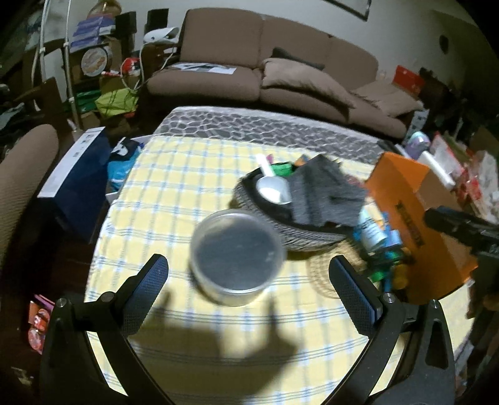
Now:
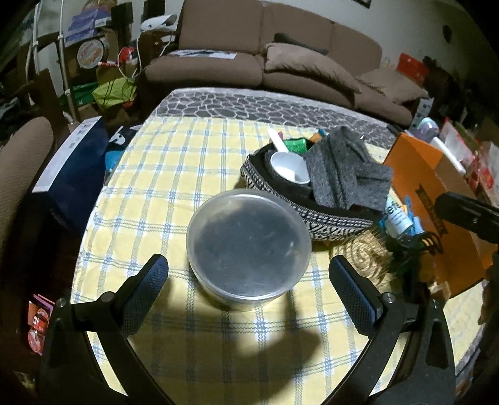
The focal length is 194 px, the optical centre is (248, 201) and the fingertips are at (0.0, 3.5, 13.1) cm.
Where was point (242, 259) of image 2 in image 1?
[233, 263]
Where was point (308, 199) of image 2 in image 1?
[287, 217]
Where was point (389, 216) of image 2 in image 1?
[363, 231]
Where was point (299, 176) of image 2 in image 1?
[283, 196]
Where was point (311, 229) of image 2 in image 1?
[288, 241]
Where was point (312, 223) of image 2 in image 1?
[288, 237]
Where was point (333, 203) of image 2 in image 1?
[308, 220]
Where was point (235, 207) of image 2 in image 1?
[227, 223]
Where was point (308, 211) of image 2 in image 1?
[286, 227]
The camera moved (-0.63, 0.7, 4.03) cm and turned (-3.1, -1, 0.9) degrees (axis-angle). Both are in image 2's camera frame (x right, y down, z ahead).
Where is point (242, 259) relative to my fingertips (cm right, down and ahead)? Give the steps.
Match in image 1: (233, 263)
Lens distortion: small
Corrected for the turn = (233, 263) rotated by (3.1, 1, -0.9) degrees = (237, 252)
Disparity in y = 252 − 259 = -7 px, too small to triangulate
Depth ≈ 11.8 cm
Right of the camera ≈ -0.4 cm
Down from the camera ≈ 3.7 cm
Offset = (right, down, depth) − fingertips = (-0.4, 3.7, 11.8) − (0.0, 3.5, 13.1) = (-0.4, 0.2, -1.3) cm
Between the fingers? yes
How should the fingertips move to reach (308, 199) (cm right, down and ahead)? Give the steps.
Match in image 1: (287, 217)
Lens distortion: too large to triangulate
Depth ≈ 15.5 cm
Right of the camera ≈ 5.1 cm
Down from the camera ≈ -0.1 cm
Offset = (right, down, depth) − fingertips = (5.1, -0.1, 15.5) − (0.0, 3.5, 13.1) = (5.1, -3.6, 2.4) cm
Between the fingers? no
